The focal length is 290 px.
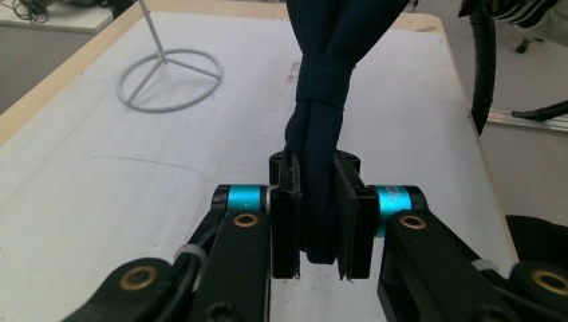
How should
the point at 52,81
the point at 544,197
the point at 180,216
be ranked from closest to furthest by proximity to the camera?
the point at 180,216 < the point at 52,81 < the point at 544,197

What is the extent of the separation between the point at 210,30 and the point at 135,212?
0.33 m

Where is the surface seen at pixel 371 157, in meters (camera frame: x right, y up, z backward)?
(0.090, 0.003, -0.297)

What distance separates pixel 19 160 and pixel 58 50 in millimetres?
1796

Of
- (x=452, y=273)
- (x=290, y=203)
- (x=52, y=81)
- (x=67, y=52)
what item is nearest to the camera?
(x=452, y=273)

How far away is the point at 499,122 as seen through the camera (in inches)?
49.27

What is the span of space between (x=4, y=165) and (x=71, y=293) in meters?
0.18

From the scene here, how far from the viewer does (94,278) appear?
22.6cm

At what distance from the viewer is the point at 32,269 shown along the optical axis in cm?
23.2

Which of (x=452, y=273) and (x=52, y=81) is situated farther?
(x=52, y=81)

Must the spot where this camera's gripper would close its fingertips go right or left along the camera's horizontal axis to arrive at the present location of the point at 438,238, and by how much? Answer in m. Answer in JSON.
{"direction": "right", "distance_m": 0.022}

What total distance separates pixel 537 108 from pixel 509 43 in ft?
1.91

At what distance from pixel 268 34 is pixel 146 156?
0.27m

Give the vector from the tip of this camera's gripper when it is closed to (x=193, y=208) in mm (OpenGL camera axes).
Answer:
(-92, -36, -150)

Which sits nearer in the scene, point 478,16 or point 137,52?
point 478,16

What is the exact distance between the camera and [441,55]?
413 mm

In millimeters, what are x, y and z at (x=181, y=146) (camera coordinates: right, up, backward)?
(-109, 15, -310)

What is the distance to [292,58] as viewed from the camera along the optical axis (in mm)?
413

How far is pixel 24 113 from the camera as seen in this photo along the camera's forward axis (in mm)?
359

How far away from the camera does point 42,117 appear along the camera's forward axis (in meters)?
0.34

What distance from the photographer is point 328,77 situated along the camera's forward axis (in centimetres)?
8.4

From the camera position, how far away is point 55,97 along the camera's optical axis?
1.204ft

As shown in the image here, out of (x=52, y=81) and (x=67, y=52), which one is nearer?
(x=52, y=81)

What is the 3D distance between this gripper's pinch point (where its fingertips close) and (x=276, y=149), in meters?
0.19

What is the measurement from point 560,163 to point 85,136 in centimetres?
150.3

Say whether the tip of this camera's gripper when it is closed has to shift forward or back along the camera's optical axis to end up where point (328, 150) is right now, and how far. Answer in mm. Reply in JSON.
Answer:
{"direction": "back", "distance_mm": 26}

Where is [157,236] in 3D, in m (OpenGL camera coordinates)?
(-0.108, -0.065, -0.247)
